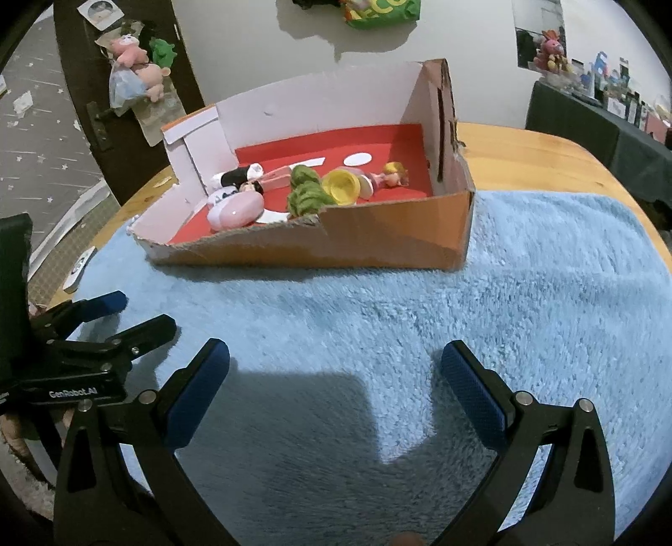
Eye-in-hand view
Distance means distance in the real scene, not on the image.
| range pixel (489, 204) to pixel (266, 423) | 221 millimeters. |
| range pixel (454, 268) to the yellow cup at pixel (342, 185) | 114 millimeters. |
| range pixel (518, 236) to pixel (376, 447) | 167 millimeters. |
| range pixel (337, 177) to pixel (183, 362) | 182 millimeters. |
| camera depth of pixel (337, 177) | 205 millimeters. |
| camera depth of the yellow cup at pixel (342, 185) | 209 millimeters. |
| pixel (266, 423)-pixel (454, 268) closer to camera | Pixel (266, 423). |
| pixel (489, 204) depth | 183 millimeters. |
